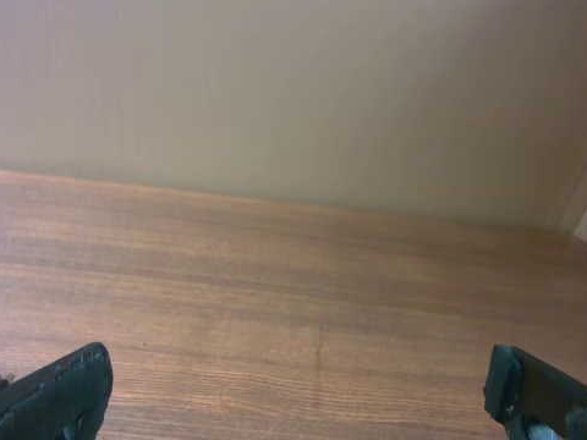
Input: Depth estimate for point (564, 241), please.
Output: It's about 62.9 centimeters away.
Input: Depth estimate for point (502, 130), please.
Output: It's about 59.9 centimeters away.
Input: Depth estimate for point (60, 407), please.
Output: It's about 7.6 centimeters away.
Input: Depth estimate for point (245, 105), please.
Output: It's about 57.8 centimeters away.
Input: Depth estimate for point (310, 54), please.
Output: It's about 55.0 centimeters away.
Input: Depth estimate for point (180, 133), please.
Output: It's about 59.4 centimeters away.
